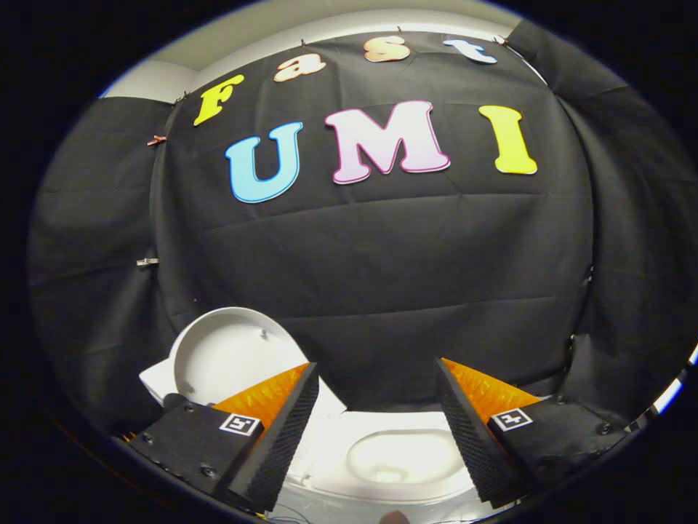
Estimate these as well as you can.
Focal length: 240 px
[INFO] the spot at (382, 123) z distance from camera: 63.5 centimetres
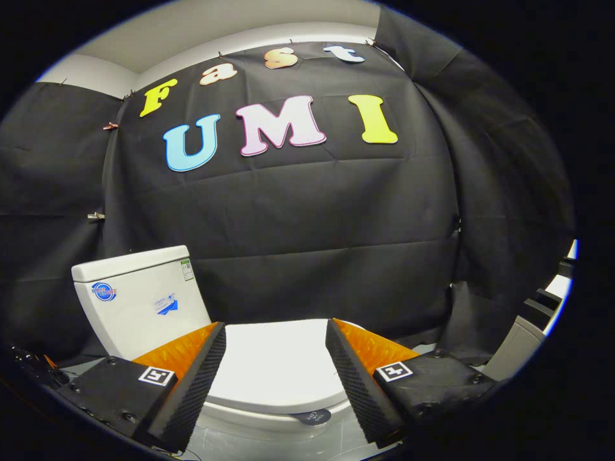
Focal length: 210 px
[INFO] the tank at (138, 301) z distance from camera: 32.4 centimetres
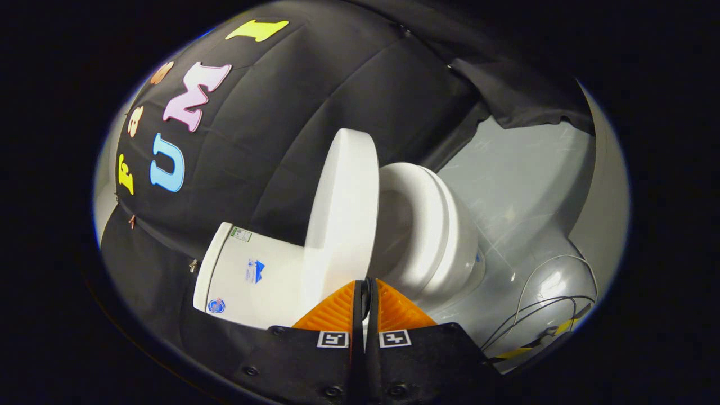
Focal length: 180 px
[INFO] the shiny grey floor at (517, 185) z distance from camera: 44.3 centimetres
